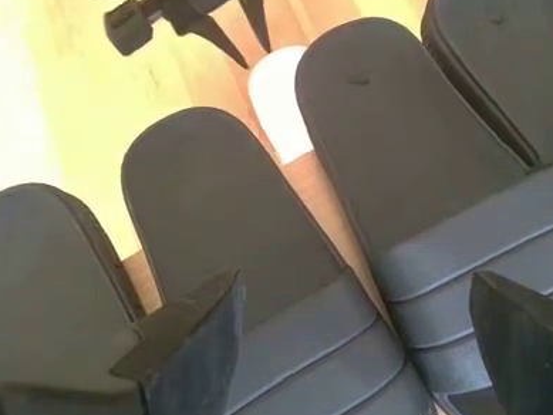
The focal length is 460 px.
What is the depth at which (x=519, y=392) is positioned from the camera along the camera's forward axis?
0.259 feet

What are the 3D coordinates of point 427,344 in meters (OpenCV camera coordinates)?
(0.061, 0.055, 0.177)

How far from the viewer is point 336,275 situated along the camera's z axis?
7.74 inches

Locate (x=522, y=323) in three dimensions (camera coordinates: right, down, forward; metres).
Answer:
(0.044, 0.021, 0.077)

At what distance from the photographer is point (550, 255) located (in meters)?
0.163

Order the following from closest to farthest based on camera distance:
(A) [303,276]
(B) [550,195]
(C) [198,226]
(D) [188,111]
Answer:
1. (B) [550,195]
2. (A) [303,276]
3. (C) [198,226]
4. (D) [188,111]

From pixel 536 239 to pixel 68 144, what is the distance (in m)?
0.429

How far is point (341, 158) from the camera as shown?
8.91 inches

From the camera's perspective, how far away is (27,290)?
0.739 ft

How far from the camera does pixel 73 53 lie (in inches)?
19.78

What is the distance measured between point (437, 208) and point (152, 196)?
136 millimetres

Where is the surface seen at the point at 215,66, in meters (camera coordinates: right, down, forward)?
(-0.059, -0.140, 0.465)

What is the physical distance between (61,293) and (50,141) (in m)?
0.293

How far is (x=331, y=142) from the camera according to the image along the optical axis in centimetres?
23.1

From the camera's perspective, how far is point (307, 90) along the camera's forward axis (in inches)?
9.58

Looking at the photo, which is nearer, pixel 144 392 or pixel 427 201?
pixel 144 392

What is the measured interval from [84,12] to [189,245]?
41.3cm

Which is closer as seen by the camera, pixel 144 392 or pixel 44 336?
pixel 144 392

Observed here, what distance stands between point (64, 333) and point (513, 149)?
0.227 m

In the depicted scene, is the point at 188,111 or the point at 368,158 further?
the point at 188,111

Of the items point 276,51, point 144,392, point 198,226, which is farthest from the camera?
point 276,51

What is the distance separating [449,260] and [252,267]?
3.38 inches

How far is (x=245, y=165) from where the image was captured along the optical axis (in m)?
0.229
